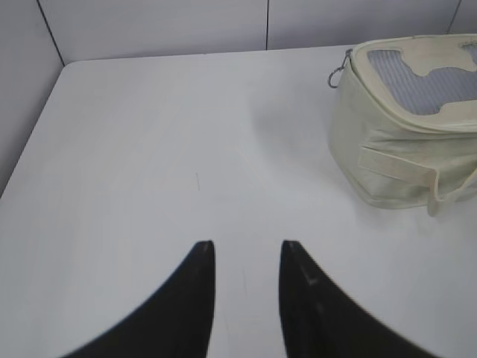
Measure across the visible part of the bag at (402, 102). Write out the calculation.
True size ≈ 20.5 cm
Endpoints: (402, 38), (402, 207)
Size in pixels = 207 - 38 = 169 px
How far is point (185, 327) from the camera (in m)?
0.07
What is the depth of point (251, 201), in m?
0.47
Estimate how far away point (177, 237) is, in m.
0.43
